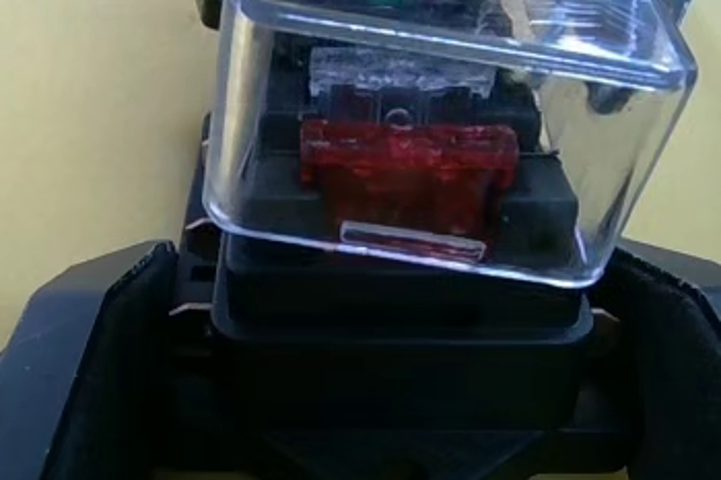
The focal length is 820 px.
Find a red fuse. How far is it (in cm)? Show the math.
Position in the image: (427, 180)
Opposite edges: (302, 175), (512, 182)
Apparent size = sqrt((512 - 302)^2 + (182 - 175)^2) = 210 px
Real size: about 1.8 cm
Depth = focal length * real size / apparent size = 820 * 1.8 / 210 = 7.0 cm
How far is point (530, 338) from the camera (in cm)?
7.6
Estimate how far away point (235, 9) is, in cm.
6.8
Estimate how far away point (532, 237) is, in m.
0.071
